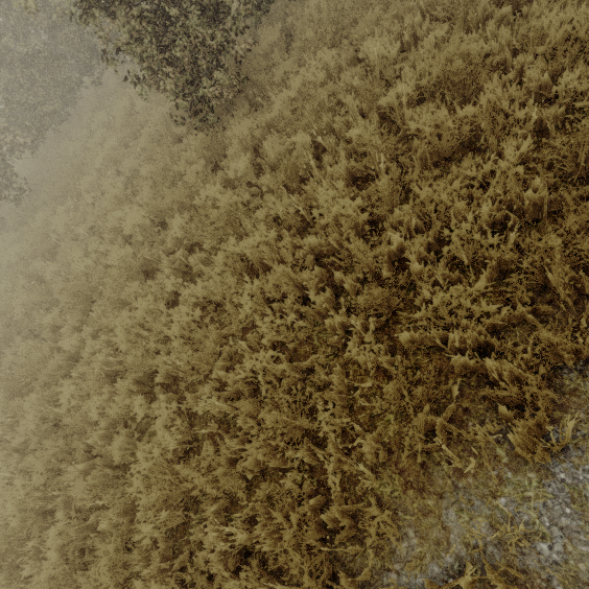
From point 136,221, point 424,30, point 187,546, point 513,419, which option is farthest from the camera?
point 136,221

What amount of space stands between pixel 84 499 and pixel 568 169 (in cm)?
730

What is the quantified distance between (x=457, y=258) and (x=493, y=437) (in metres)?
1.84

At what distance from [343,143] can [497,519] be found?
488cm

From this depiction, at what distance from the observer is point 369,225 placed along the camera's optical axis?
451 centimetres

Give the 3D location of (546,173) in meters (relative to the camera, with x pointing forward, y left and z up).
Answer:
(3.53, -2.58, 1.23)

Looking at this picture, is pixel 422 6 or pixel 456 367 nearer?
pixel 456 367

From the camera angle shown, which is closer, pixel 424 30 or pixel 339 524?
pixel 339 524

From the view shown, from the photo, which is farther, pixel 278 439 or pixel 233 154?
pixel 233 154

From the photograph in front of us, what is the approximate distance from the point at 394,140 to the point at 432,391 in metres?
3.10

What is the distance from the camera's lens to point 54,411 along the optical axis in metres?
5.81

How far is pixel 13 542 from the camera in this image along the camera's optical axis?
14.5 feet

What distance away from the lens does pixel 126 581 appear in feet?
12.3

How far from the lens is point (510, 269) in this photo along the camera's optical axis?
3.41 metres

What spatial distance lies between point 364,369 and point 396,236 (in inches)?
60.3

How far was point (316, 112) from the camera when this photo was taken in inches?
220

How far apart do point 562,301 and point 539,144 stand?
1.96 metres

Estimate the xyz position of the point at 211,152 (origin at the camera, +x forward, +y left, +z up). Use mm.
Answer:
(6811, 1679, 2835)

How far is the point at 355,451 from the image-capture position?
3.32 meters

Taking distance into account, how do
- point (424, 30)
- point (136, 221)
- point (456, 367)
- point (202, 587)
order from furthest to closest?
point (136, 221) → point (424, 30) → point (202, 587) → point (456, 367)

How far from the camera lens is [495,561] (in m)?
2.38

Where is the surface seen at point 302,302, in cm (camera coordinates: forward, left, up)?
(448, -10, -11)

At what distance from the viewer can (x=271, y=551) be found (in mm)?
3236
